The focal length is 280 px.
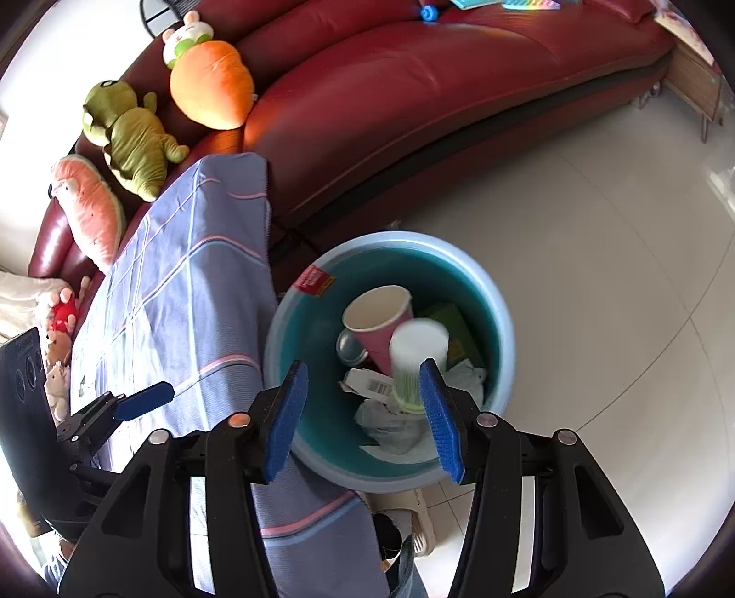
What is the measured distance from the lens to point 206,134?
2.281ft

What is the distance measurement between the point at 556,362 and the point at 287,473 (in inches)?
22.81

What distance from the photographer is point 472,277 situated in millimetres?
220

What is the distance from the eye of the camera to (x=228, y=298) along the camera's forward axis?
0.853 ft

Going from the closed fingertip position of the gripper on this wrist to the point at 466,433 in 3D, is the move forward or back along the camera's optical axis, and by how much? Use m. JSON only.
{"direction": "back", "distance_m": 0.061}

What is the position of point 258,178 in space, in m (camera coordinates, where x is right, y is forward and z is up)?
(-0.176, 0.426, 0.199)

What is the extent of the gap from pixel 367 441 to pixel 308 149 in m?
0.45

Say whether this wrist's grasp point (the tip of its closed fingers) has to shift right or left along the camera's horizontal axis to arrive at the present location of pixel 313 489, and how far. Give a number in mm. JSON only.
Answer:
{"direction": "left", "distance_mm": 44}

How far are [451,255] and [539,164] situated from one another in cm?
72.2

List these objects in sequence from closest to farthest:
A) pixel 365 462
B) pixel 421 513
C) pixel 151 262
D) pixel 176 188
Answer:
pixel 365 462, pixel 151 262, pixel 176 188, pixel 421 513

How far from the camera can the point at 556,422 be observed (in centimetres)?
45.8

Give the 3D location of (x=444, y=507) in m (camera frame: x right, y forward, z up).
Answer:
(0.182, 0.483, -0.471)

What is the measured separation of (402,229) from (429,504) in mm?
711

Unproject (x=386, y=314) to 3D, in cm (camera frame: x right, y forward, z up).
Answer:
(2.3, 27.6, -1.7)

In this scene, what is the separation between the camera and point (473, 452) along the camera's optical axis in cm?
6.3

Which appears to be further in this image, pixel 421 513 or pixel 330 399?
pixel 421 513

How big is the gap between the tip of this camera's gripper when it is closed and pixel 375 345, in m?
0.15

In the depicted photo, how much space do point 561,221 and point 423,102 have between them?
480 mm

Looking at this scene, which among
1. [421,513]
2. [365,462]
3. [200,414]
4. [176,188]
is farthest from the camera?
[421,513]

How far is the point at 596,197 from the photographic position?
1.834 feet

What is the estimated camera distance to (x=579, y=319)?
508mm

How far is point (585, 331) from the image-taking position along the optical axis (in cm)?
49.3

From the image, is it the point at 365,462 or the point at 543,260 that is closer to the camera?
the point at 365,462

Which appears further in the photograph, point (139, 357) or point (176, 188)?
point (176, 188)

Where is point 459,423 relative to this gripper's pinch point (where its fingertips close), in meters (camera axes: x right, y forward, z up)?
(0.027, -0.057, 0.000)

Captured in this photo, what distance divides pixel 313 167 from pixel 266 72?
1.804ft

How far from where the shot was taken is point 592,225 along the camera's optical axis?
1.799 ft
